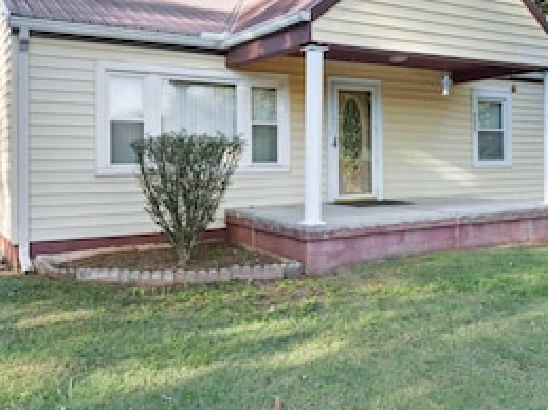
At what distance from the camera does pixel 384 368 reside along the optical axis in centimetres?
402

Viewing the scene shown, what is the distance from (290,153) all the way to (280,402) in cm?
630

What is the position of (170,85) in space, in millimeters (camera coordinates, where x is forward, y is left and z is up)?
(8658, 1453, 1746)

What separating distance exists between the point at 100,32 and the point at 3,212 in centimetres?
307

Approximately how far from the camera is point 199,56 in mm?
8764

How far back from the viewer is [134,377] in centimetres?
408

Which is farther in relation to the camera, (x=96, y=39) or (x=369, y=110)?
(x=369, y=110)

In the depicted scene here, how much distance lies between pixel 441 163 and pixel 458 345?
22.4 feet

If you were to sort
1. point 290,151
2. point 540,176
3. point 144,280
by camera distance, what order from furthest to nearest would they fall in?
point 540,176, point 290,151, point 144,280

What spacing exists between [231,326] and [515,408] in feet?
8.29

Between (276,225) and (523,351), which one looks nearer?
(523,351)

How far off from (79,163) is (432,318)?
5.30 m

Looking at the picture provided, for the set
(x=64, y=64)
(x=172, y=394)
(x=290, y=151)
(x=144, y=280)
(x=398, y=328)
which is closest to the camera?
(x=172, y=394)

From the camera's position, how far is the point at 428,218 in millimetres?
7956

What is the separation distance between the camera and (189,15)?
9.63 meters

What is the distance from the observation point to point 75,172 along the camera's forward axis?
823cm

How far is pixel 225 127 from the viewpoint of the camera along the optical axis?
9.02 m

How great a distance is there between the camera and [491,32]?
8.44 m

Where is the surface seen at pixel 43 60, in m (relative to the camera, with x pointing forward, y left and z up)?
(7.91, 2.92, 1.89)

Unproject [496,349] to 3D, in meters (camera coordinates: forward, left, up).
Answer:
(4.27, -1.65, -1.07)

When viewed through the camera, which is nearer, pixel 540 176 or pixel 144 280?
pixel 144 280

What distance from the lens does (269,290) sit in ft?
20.8

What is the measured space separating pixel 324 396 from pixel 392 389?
0.43m
